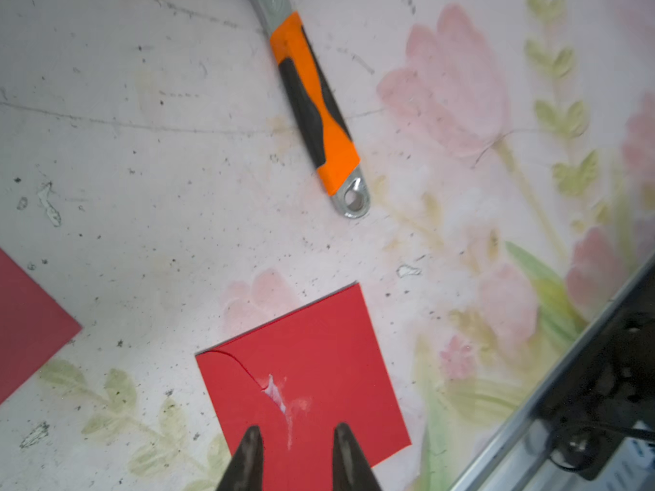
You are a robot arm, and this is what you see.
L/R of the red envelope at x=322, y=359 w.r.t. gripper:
right
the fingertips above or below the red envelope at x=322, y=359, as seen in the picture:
below
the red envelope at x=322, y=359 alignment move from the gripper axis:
right by 2 centimeters, down by 6 centimeters
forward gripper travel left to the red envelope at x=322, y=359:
10 centimeters
